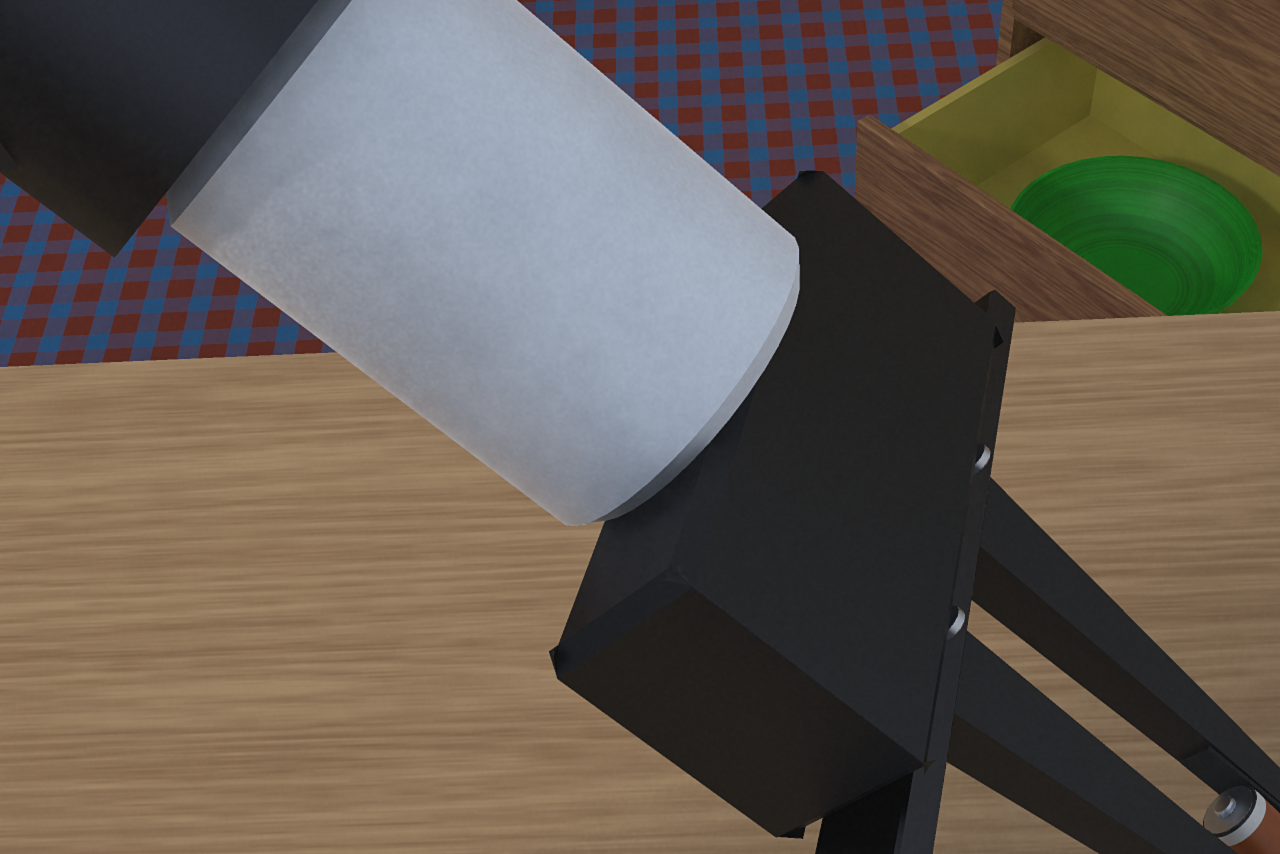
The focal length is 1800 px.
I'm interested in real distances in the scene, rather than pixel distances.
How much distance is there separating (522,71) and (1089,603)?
0.416ft

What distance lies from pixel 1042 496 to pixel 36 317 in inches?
52.55

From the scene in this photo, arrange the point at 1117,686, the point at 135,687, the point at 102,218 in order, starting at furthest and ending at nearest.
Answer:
the point at 135,687 > the point at 1117,686 > the point at 102,218

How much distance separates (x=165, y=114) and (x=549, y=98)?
0.154ft

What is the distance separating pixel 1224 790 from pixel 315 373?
1.070 ft

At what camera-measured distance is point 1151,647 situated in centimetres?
28.8

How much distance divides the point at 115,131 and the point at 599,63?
66.09 inches

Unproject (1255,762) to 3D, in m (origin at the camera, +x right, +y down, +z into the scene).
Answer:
(0.100, 0.054, 0.292)

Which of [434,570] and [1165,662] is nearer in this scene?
[1165,662]

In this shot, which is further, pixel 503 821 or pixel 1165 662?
pixel 503 821

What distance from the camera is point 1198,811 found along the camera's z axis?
429mm

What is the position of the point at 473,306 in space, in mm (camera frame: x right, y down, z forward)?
(-20, -15, 220)

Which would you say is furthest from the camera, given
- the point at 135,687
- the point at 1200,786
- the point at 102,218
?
the point at 135,687

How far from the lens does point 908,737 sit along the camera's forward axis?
0.732 feet

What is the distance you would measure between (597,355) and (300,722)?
0.871 ft

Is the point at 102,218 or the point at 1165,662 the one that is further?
the point at 1165,662

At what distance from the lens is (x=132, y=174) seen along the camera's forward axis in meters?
0.21

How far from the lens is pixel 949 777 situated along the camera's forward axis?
0.44 meters

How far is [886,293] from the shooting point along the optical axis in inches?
10.68

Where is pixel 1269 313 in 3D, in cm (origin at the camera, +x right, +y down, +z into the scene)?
(18.7, -3.4, 53.6)

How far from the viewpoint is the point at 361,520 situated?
0.51m

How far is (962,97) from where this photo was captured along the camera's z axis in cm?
136.0

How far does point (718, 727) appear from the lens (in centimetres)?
22.8
